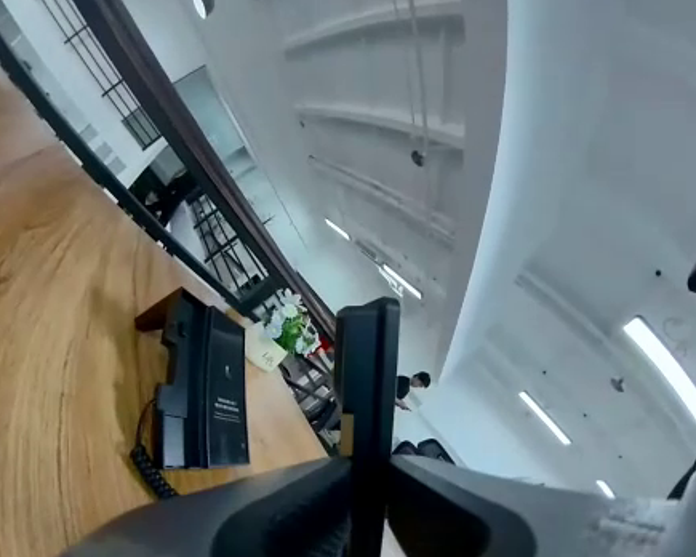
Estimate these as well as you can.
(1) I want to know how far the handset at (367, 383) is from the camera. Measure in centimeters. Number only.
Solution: 9.1
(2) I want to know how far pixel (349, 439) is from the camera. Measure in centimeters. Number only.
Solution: 8.7
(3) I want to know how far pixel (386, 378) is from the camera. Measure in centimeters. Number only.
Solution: 9.2
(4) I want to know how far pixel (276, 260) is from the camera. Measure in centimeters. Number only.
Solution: 81.4
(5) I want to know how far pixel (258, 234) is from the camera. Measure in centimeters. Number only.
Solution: 73.0
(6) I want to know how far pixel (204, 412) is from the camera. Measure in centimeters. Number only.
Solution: 20.9
